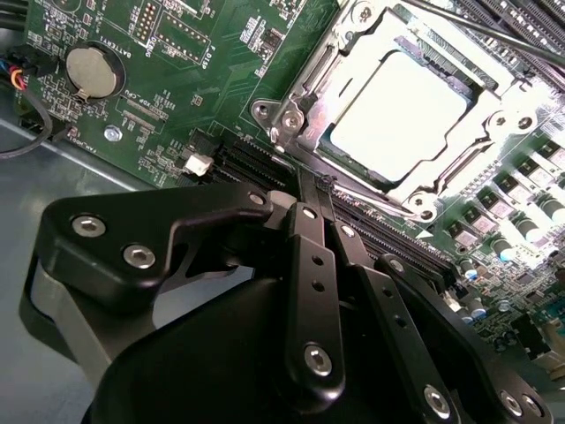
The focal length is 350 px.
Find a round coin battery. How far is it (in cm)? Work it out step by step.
Position in the image: (91, 72)
Edge pixels: (67, 79), (121, 61)
Size in pixels = √((121 - 67)² + (79 - 61)²) = 57 px
True size ≈ 2.3 cm
Depth = focal length × true size / size in pixels = 350 × 2.3 / 57 = 14.1 cm
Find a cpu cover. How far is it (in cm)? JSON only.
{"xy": [328, 84], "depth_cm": 13.4}
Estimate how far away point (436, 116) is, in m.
0.137
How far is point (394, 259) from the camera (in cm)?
12.1
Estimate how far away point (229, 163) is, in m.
0.157
